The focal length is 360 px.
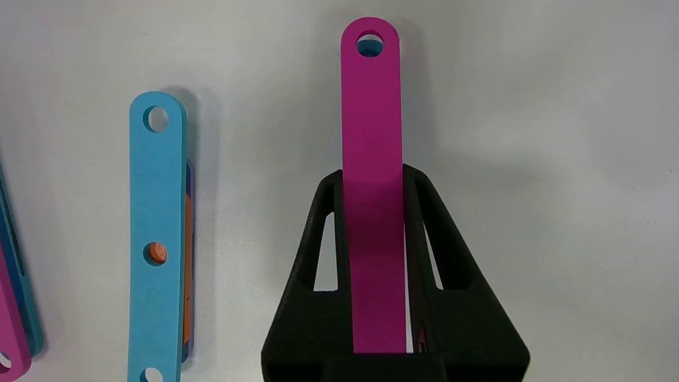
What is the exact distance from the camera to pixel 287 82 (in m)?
0.136

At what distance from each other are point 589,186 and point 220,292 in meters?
0.148

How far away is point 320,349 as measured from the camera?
74mm

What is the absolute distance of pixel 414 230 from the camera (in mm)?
102

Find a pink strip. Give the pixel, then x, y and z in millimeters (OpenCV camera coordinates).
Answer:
(371,104), at (11, -29, 119)

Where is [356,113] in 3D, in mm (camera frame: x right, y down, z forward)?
(6, -26, 119)

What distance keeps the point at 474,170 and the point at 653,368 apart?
0.336 ft

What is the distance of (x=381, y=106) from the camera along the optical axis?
0.119 m

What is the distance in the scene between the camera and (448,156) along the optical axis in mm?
133

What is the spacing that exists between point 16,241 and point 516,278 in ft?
0.672

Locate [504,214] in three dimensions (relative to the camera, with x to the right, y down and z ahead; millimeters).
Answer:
(62, 9, 133)

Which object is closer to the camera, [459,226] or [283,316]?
[283,316]

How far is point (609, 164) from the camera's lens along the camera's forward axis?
128 millimetres

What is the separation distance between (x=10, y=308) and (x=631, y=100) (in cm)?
25.0

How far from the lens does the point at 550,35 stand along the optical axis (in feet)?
0.415

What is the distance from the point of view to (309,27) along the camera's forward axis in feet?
0.437

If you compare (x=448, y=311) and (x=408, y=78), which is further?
(x=408, y=78)

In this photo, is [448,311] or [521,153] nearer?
[448,311]
